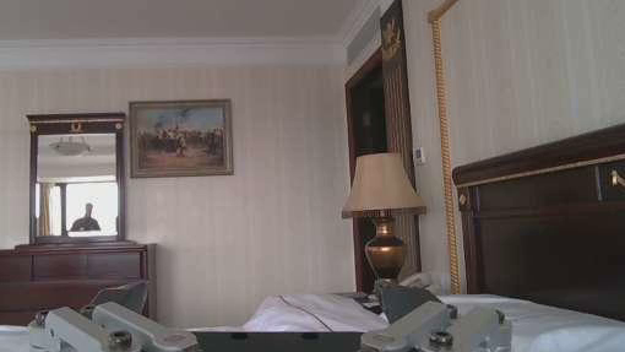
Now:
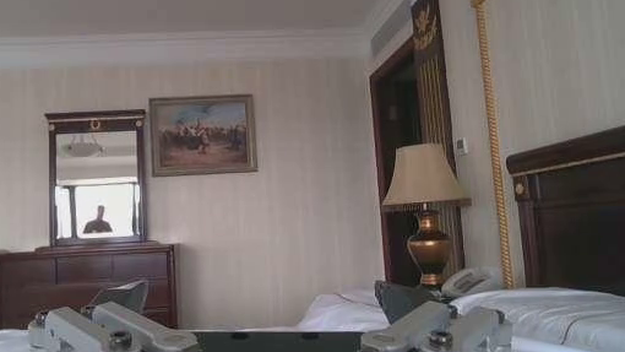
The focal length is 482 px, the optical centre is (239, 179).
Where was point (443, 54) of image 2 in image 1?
[405, 66]
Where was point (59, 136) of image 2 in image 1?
[40, 137]
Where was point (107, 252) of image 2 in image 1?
[82, 250]
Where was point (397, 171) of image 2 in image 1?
[357, 179]
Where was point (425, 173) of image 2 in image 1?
[383, 181]
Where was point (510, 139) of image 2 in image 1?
[458, 151]
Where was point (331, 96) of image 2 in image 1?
[307, 102]
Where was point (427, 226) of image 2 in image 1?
[383, 232]
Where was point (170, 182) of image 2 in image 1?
[148, 183]
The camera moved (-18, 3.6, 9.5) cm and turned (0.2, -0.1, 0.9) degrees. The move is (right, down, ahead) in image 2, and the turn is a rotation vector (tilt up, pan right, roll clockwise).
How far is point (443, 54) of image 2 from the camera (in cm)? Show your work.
Match in image 1: (405, 66)
Lens distortion: small
With the camera's turn undone = (405, 66) rotated by (-0.2, 0.1, -0.9) degrees = (404, 65)
Disparity in x = 404 - 443 = -39 px
Pixels from centre = 404 - 239 = 165 px
Depth = (focal length * move right - pixels from centre * move ahead) / disparity = (482 * (-18) - 165 * 9.5) / (-39) = (-8676 - 1567.5) / (-39) = -10243.5 / (-39) = 262.7 cm
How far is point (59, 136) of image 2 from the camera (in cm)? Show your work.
Match in image 1: (40, 137)
Lens distortion: small
With the camera's turn undone = (40, 137) rotated by (-0.2, 0.1, -0.9) degrees = (40, 142)
Disparity in x = 40 - 59 = -19 px
Pixels from centre = 40 - 239 = -199 px
Depth = (focal length * move right - pixels from centre * move ahead) / disparity = (482 * (-18) - (-199) * 9.5) / (-19) = (-8676 - (-1890.5)) / (-19) = -6785.5 / (-19) = 357.1 cm
